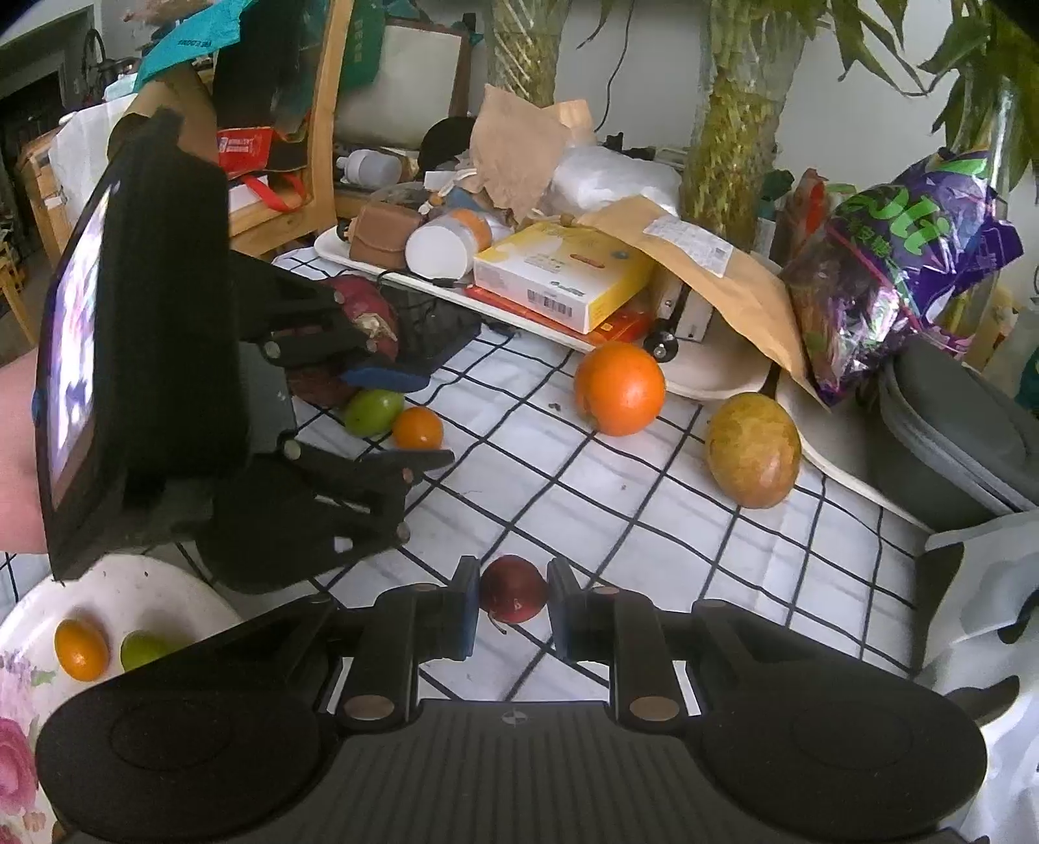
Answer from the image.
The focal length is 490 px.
Does the small dark red fruit @ <513, 590> measure less than 0.9 centimeters from side to side? Reply YES or NO. Answer: NO
What's the z-distance of the green fruit @ <369, 414> from the camera in centimeters? Answer: From where the picture was taken, the green fruit @ <369, 414> is about 25.5 centimeters away.
Which of the small dark red fruit @ <513, 590> and the white floral plate is the camera farther from? Answer: Out of the small dark red fruit @ <513, 590> and the white floral plate, the one further from the camera is the white floral plate.
